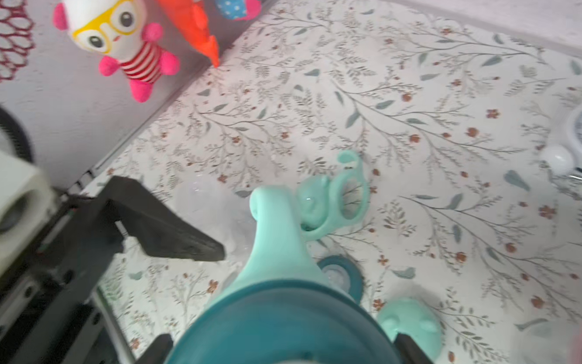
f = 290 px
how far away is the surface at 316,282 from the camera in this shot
78mm
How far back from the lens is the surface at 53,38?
503mm
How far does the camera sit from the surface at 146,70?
546mm
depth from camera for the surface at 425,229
378mm
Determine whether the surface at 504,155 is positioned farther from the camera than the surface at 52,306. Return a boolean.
true
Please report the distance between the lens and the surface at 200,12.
559mm
